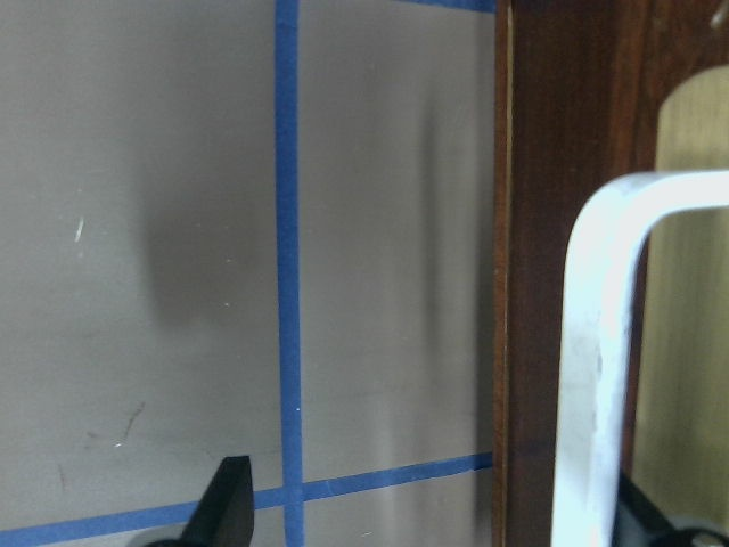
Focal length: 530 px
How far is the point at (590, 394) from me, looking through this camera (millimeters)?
I'd estimate 132 mm.
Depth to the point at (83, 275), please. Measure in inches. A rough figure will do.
Estimated at 9 in.
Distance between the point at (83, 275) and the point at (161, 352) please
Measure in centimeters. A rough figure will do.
They're about 5 cm apart.
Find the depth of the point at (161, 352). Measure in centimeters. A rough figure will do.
Estimated at 23 cm.
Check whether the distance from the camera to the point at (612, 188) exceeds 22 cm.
no
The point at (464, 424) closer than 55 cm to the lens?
yes
